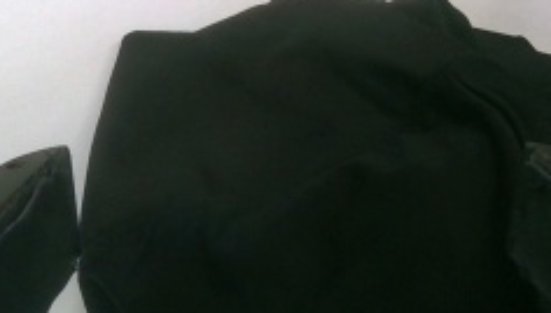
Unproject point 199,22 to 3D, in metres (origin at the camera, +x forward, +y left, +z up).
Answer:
(0.251, 0.038, 0.067)

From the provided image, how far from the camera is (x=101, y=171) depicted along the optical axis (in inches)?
7.17

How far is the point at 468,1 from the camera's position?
30.5 cm

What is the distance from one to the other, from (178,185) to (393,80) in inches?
3.80

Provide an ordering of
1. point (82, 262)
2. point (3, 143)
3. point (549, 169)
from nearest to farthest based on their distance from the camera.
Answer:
point (549, 169), point (82, 262), point (3, 143)

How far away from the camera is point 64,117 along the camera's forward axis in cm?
20.4

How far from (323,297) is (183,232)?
52 millimetres

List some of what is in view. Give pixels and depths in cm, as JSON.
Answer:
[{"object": "cloth", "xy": [332, 197], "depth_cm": 18.4}]

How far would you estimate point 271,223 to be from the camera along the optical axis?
17.7 centimetres

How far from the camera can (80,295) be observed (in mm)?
167

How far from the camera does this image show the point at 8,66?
0.212 meters

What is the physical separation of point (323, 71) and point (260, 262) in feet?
0.283

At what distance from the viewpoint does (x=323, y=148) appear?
0.198 metres

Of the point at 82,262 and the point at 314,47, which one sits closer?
the point at 82,262

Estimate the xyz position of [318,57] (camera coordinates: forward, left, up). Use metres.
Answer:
(0.215, -0.018, 0.042)

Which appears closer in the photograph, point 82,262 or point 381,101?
point 82,262

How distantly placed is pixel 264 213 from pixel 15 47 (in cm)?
13.8

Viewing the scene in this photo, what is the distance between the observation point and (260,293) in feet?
0.554
